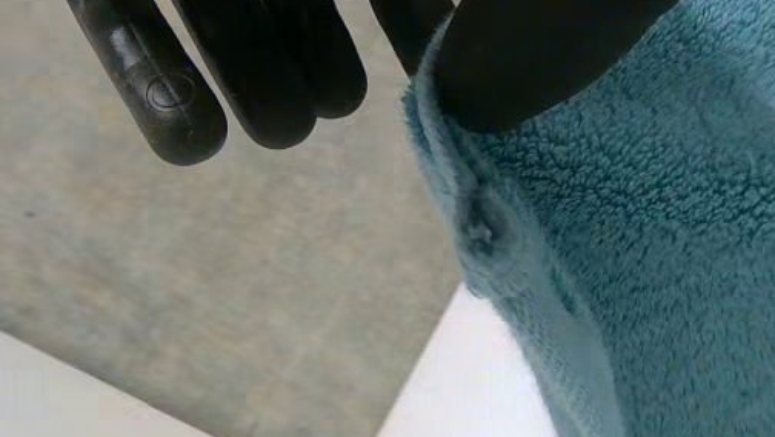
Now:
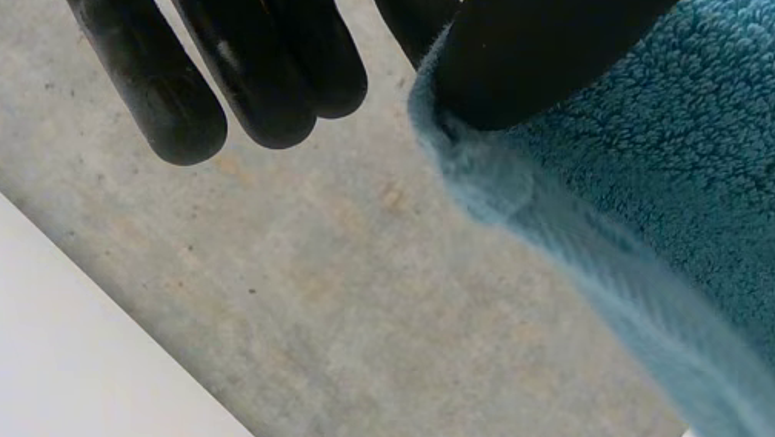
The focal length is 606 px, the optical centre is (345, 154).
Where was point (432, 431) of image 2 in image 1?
[248, 313]
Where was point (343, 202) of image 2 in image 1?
[115, 101]
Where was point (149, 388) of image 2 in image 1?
out of view
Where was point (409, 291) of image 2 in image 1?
[203, 183]
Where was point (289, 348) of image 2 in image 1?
[84, 265]
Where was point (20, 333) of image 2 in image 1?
out of view
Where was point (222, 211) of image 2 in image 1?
out of view
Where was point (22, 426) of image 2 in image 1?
out of view
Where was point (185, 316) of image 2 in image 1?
out of view
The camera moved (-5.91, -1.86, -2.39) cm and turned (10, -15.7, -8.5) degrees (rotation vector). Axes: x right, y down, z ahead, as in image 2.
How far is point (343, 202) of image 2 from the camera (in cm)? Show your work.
Match in image 1: (115, 101)
Lens distortion: small
With the camera's turn undone = (115, 101) rotated by (-10, 15.7, 8.5) degrees = (293, 188)
Parallax in x = 293 − 343 = -50 px
Pixels from centre = 293 − 345 = -52 px
Depth = (focal length × move right − pixels from centre × move ahead) / parallax = (606 × (-5.91) − (-52) × (-2.39)) / (-50) = (-3581.46 − 124.28) / (-50) = -3705.74 / (-50) = 74.1 cm
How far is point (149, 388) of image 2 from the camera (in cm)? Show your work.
Match in image 1: out of view, so can't triangulate
Estimated depth ≈ 62.8 cm
